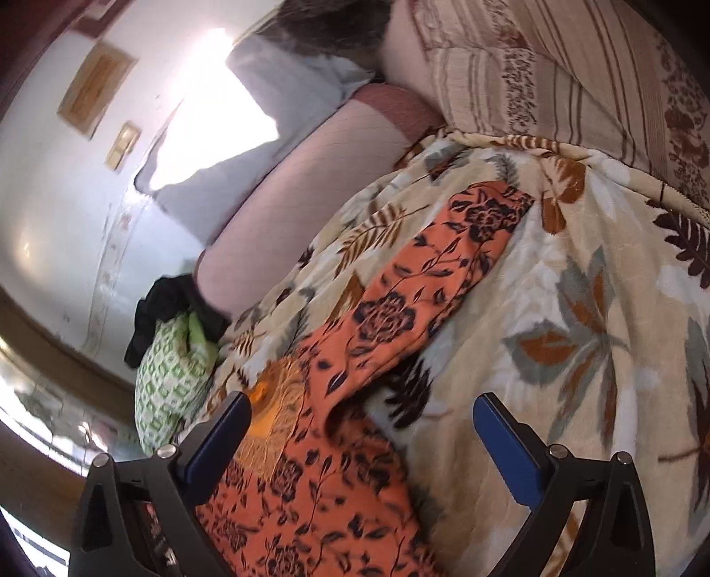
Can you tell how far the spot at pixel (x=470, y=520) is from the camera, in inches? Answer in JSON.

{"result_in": 6.1}

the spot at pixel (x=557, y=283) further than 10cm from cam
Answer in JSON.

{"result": true}

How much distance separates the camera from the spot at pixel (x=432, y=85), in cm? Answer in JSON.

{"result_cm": 39.7}

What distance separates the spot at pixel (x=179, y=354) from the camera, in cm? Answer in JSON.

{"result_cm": 57.9}

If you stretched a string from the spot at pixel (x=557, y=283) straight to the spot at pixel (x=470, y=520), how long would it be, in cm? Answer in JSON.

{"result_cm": 21.6}

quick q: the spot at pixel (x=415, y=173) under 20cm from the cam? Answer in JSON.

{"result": false}

